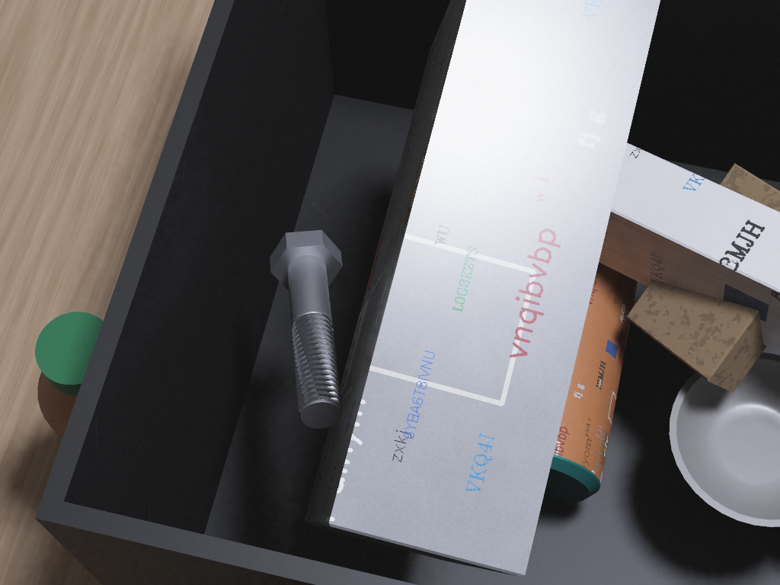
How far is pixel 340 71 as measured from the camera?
706mm

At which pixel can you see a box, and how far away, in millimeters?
(484,279), 421 millimeters

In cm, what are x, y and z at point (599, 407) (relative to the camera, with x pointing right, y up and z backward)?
(9.1, -5.0, -60.0)

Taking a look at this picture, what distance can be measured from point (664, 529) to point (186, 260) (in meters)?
0.268

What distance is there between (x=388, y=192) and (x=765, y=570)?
259mm

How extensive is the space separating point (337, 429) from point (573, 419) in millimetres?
132

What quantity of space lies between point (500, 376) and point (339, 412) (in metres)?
0.095

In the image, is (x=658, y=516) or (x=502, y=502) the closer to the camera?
(x=502, y=502)

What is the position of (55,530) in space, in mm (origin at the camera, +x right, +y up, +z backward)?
(-104, -74, -428)

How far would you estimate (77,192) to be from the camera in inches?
28.00

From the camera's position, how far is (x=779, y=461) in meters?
0.589

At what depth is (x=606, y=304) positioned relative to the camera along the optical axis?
2.012 ft

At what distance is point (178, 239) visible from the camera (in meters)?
0.486

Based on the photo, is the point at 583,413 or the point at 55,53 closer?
the point at 583,413

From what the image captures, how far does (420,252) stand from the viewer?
0.421 metres

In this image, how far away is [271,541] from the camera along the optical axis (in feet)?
2.078

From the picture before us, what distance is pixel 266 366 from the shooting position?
2.191 feet

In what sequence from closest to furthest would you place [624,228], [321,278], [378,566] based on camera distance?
[321,278]
[624,228]
[378,566]
